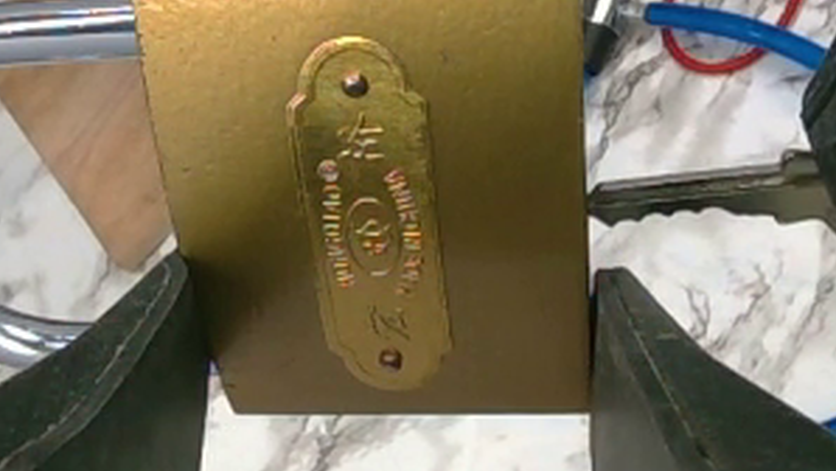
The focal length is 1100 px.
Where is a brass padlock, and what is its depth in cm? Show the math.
Position in the image: (366, 93)
Edges: (164, 178), (581, 165)
Size in the image = √((581 − 164)² + (178 − 165)²) = 417 px
Real size ≈ 4.9 cm
Depth = focal length × real size / size in the image = 1100 × 4.9 / 417 = 12.9 cm
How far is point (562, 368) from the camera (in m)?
0.14
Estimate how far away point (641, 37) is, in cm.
55.1
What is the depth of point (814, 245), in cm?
48.5
